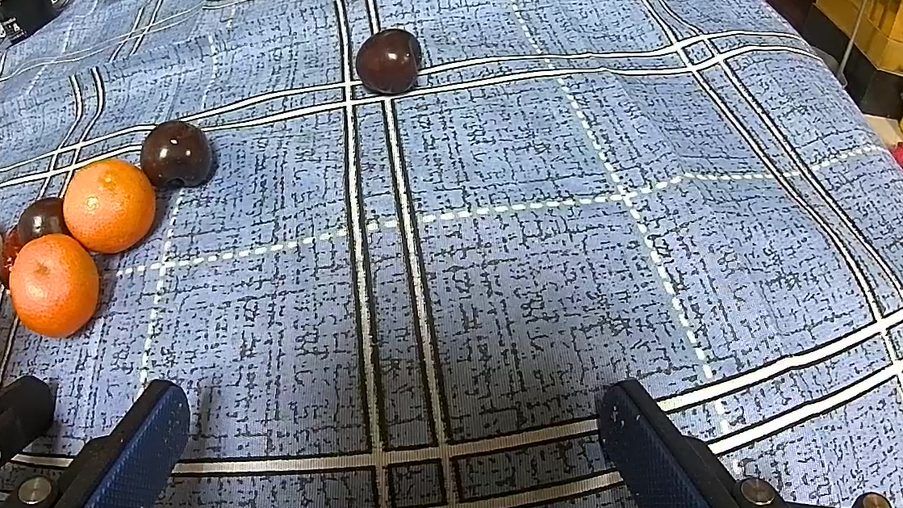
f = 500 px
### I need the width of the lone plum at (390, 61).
2.9 centimeters

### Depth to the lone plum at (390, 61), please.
18.9 centimeters

